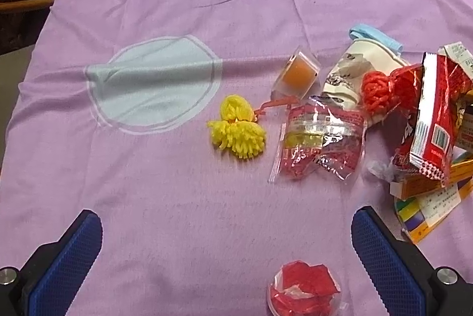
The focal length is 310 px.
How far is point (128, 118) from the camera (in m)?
0.31
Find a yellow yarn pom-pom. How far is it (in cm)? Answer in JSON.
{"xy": [237, 133], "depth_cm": 27.1}
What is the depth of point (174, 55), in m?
0.35
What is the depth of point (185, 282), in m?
0.23
